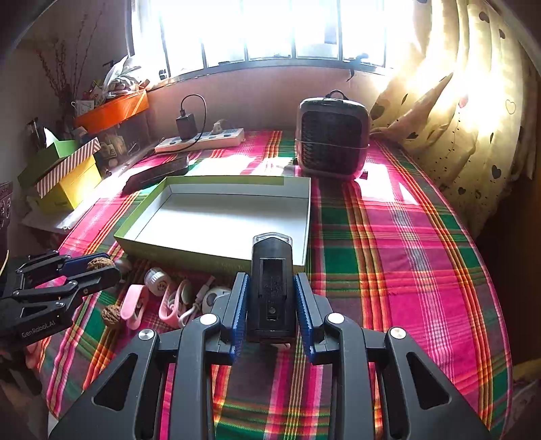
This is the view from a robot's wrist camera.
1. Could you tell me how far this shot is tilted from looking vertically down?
approx. 49 deg
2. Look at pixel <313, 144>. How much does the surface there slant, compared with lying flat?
approx. 86 deg
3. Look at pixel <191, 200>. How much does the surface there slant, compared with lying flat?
approx. 2 deg
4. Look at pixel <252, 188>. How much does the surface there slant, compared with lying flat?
approx. 85 deg
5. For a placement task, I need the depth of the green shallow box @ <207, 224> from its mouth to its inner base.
approx. 3.4 cm
